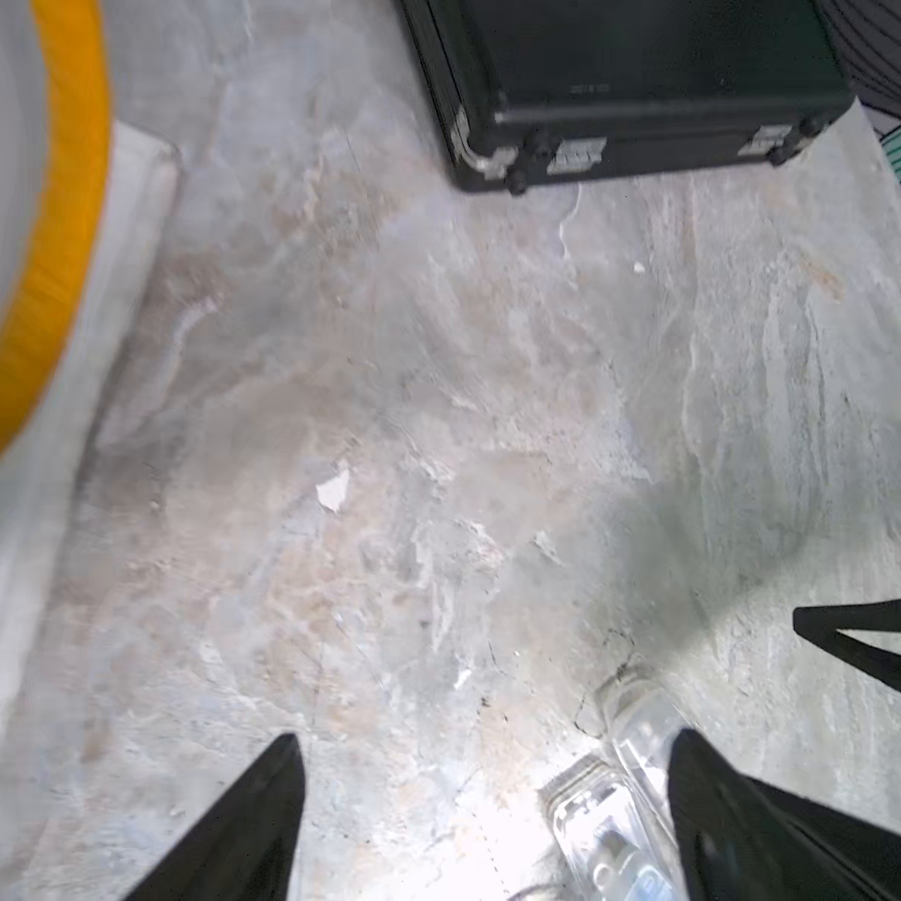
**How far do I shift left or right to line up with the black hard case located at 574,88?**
Right: 4.9 centimetres.

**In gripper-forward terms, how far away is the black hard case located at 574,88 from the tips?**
27.6 centimetres.

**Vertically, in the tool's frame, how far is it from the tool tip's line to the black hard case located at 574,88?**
Up: 13.4 centimetres.

